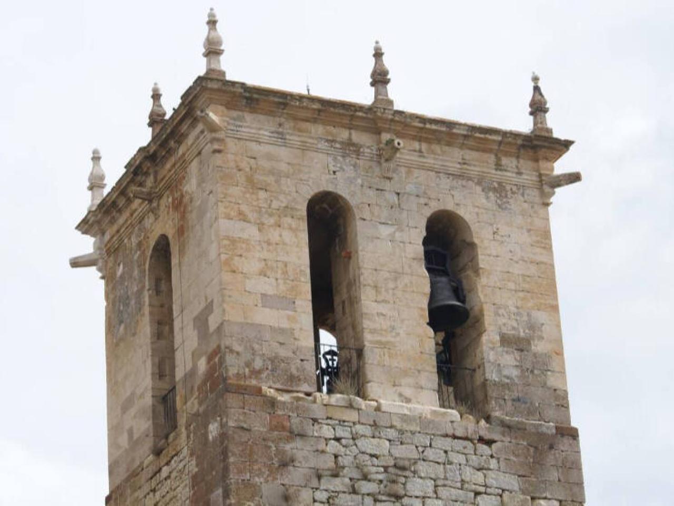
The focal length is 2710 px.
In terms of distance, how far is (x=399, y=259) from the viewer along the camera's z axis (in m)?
29.4

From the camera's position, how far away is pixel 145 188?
3056cm

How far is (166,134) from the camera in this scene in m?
29.9

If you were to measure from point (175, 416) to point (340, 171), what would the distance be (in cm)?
323

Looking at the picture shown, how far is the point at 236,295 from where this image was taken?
28.3 meters

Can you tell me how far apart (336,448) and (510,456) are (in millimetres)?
2102

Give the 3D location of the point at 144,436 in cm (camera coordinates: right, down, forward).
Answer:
(-214, 203, 3001)

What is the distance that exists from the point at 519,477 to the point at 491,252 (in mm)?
2708

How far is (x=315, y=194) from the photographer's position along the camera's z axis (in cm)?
2933

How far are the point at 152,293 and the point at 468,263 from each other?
11.7 ft

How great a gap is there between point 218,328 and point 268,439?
134cm

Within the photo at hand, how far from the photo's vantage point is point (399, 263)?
29419 millimetres

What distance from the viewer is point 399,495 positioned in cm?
2804

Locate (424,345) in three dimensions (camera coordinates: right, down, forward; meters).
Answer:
(0.94, 0.99, 29.07)

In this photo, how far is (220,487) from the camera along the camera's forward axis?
27.4 meters

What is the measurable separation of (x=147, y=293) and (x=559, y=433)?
16.1 ft

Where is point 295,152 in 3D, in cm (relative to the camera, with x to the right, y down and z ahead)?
(-45, -109, 2938)

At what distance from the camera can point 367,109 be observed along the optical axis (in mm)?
29874
